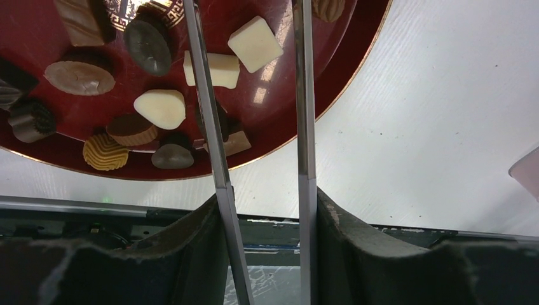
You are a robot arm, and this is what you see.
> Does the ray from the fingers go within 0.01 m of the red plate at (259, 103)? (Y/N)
N
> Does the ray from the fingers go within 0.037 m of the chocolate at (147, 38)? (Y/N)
N
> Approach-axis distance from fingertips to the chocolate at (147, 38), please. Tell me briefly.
Approx. 0.075 m.
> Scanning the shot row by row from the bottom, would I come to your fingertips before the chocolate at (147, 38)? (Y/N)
Y.
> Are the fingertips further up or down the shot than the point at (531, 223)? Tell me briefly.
In the shot, the fingertips appear further up.
